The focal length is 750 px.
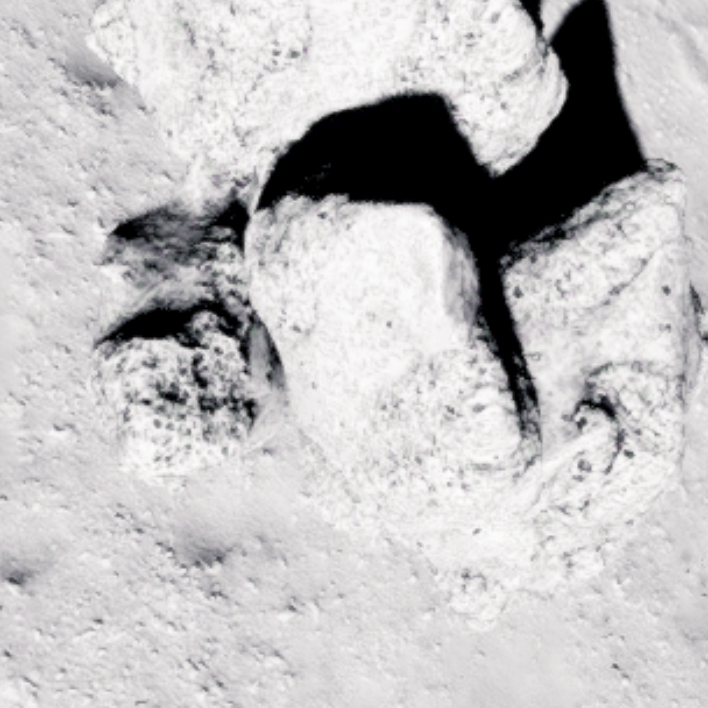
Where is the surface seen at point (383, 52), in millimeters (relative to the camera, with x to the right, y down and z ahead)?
(160, -2179, 5998)

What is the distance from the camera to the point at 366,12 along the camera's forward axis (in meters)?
5.76

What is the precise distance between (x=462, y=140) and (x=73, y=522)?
4.31 m

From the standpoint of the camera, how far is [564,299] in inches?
225

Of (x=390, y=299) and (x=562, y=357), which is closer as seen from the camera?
(x=390, y=299)

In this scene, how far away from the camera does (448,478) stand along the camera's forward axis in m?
5.25

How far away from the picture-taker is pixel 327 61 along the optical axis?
6114mm

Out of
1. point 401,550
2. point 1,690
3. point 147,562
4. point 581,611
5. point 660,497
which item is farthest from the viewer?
point 581,611

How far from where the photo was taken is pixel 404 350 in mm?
5056

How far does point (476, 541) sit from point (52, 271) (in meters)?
4.04

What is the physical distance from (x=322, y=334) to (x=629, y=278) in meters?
2.14

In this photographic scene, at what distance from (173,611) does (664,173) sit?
475 cm

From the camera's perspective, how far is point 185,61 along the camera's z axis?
6.40 metres

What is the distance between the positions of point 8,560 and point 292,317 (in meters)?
2.74

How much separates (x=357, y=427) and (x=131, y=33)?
12.5 feet

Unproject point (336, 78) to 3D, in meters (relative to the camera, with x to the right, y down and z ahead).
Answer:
(-0.19, -2.10, 6.24)

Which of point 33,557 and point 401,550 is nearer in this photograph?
point 33,557

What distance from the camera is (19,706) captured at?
15.6 ft

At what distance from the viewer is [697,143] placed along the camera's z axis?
31.2 feet

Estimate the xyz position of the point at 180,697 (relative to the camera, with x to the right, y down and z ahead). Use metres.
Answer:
(-1.33, 2.65, 5.29)

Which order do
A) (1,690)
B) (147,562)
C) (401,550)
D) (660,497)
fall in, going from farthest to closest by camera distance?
(401,550) > (660,497) > (147,562) > (1,690)

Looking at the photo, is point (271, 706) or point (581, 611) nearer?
point (271, 706)

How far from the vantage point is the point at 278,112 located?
6.42 m
